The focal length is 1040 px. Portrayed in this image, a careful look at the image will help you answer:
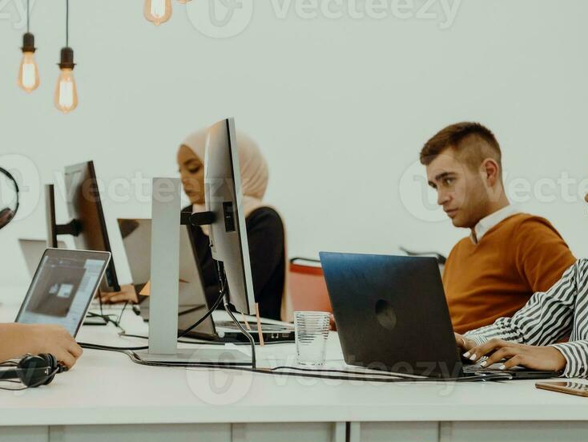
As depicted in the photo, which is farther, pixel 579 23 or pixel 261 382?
pixel 579 23

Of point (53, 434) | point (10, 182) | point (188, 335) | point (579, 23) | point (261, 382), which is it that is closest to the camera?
point (53, 434)

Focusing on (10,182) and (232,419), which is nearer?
(232,419)

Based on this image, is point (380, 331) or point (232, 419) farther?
point (380, 331)

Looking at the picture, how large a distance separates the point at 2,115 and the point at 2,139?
0.40 ft

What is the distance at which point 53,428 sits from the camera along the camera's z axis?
4.83 ft

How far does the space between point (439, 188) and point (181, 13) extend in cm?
273

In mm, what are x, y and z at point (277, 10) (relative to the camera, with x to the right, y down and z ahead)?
(-85, -1086, 5358)

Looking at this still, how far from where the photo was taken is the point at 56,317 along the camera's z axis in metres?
2.25

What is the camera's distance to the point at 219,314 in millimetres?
3193

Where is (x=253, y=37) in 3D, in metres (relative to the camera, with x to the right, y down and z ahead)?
(-0.21, -0.94, 5.32)

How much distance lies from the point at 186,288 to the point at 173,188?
452 mm

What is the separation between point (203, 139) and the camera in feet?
11.6

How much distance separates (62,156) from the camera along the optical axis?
5105 mm

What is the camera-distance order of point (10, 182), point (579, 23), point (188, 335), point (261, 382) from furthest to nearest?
1. point (579, 23)
2. point (10, 182)
3. point (188, 335)
4. point (261, 382)

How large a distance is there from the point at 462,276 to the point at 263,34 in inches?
109

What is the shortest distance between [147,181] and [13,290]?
1.10 m

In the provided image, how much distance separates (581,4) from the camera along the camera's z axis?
224 inches

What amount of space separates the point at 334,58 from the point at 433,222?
3.29 ft

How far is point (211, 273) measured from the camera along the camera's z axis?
3.15m

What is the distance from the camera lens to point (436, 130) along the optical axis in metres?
5.49

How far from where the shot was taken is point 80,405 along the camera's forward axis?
1479 millimetres

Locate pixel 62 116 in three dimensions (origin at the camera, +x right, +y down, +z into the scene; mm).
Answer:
(-1154, -519, 5103)
